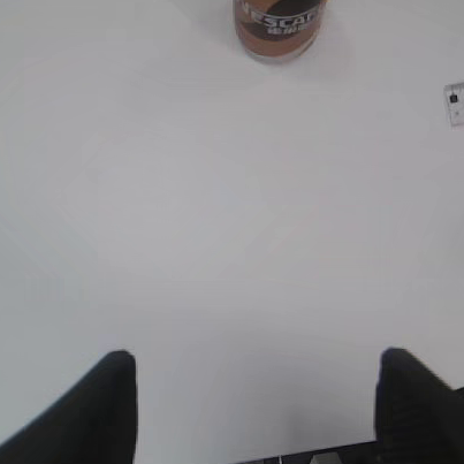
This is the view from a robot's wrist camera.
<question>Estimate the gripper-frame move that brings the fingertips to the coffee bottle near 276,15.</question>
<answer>right: 1.4 cm, then up: 7.7 cm, then forward: 24.6 cm</answer>
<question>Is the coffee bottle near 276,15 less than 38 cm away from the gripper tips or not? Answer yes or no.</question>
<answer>yes</answer>
